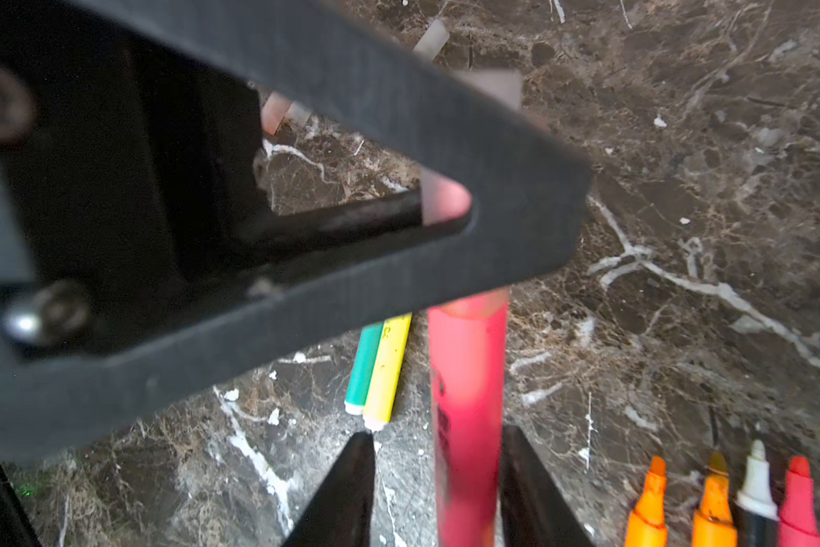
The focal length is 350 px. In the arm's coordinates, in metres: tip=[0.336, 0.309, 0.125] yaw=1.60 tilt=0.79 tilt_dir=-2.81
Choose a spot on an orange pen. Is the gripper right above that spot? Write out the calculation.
Orange pen: pixel (648, 529)
Spot straight below the gripper: (436, 448)
Gap right in the image ≈ 0.069 m
Gap up in the image ≈ -0.047 m
Image right, in the arm's axes = (cos(yaw), sin(yaw)) = (cos(1.60), sin(1.60)) = (-0.029, 1.000)
Image up, in the arm's axes = (-sin(yaw), cos(yaw)) = (-1.000, -0.029)
Move = gap right × image right + gap up × image up = 0.069 × (-0.029, 1.000) + (-0.047) × (-1.000, -0.029) = (0.045, 0.070) m
Goal = tip + move = (0.336, 0.309) + (0.045, 0.070) = (0.381, 0.379) m
Distance to move = √(0.045² + 0.070²) = 0.083 m
Lined up (within 0.02 m)? 0.083 ≥ 0.02, so no
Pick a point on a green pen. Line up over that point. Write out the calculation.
Green pen: pixel (361, 376)
Spot straight below the gripper: (436, 448)
Gap right in the image ≈ -0.077 m
Gap up in the image ≈ 0.011 m
Image right, in the arm's axes = (cos(yaw), sin(yaw)) = (cos(1.60), sin(1.60)) = (-0.029, 1.000)
Image up, in the arm's axes = (-sin(yaw), cos(yaw)) = (-1.000, -0.029)
Move = gap right × image right + gap up × image up = -0.077 × (-0.029, 1.000) + 0.011 × (-1.000, -0.029) = (-0.009, -0.077) m
Goal = tip + move = (0.336, 0.309) + (-0.009, -0.077) = (0.327, 0.232) m
Distance to move = √((-0.009)² + (-0.077)²) = 0.078 m
Lined up before moving (within 0.02 m)? 0.078 ≥ 0.02, so no
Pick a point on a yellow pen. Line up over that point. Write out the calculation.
Yellow pen: pixel (371, 411)
Spot straight below the gripper: (436, 448)
Gap right in the image ≈ -0.068 m
Gap up in the image ≈ -0.006 m (as if seen from straight overhead; perspective puts the point's pixel above the landing spot)
Image right, in the arm's axes = (cos(yaw), sin(yaw)) = (cos(1.60), sin(1.60)) = (-0.029, 1.000)
Image up, in the arm's axes = (-sin(yaw), cos(yaw)) = (-1.000, -0.029)
Move = gap right × image right + gap up × image up = -0.068 × (-0.029, 1.000) + (-0.006) × (-1.000, -0.029) = (0.008, -0.068) m
Goal = tip + move = (0.336, 0.309) + (0.008, -0.068) = (0.344, 0.241) m
Distance to move = √(0.008² + (-0.068)²) = 0.068 m
Lined up before moving (within 0.02 m)? 0.068 ≥ 0.02, so no
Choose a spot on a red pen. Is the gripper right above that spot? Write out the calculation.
Red pen: pixel (795, 507)
Spot straight below the gripper: (436, 448)
Gap right in the image ≈ 0.126 m
Gap up in the image ≈ -0.035 m
Image right, in the arm's axes = (cos(yaw), sin(yaw)) = (cos(1.60), sin(1.60)) = (-0.029, 1.000)
Image up, in the arm's axes = (-sin(yaw), cos(yaw)) = (-1.000, -0.029)
Move = gap right × image right + gap up × image up = 0.126 × (-0.029, 1.000) + (-0.035) × (-1.000, -0.029) = (0.031, 0.127) m
Goal = tip + move = (0.336, 0.309) + (0.031, 0.127) = (0.367, 0.436) m
Distance to move = √(0.031² + 0.127²) = 0.131 m
Lined up (within 0.02 m)? 0.131 ≥ 0.02, so no
